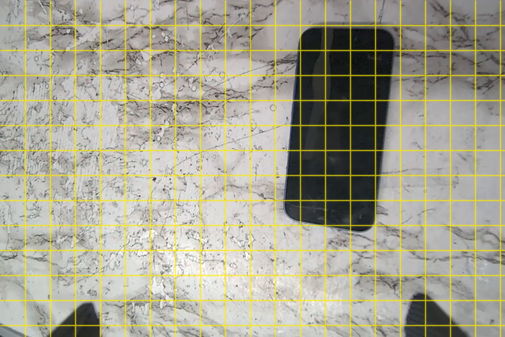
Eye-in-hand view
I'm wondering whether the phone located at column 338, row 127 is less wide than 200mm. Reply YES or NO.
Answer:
YES.
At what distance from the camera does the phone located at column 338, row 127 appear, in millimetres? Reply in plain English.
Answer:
The depth is 249mm.
